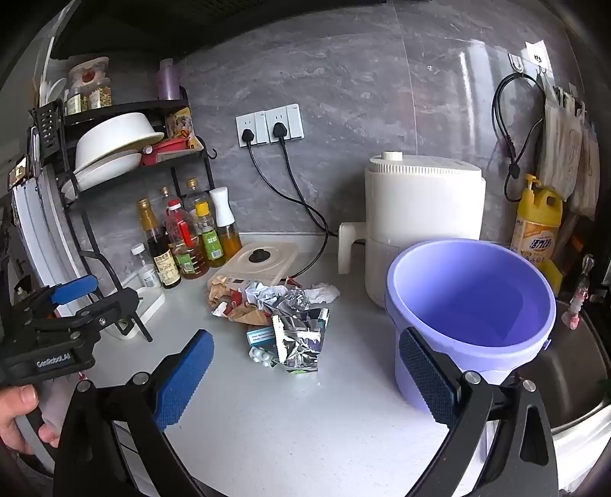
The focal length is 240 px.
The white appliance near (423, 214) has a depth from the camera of 290 millimeters.
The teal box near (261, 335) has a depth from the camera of 340 millimeters.
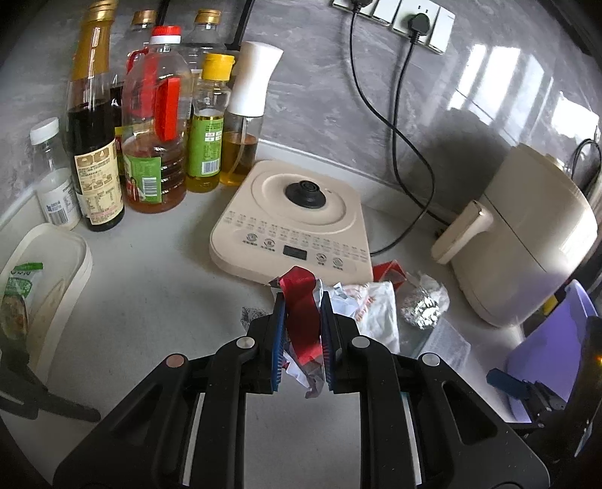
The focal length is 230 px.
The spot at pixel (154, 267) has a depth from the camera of 194 millimeters.
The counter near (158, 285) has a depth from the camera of 182 millimeters.
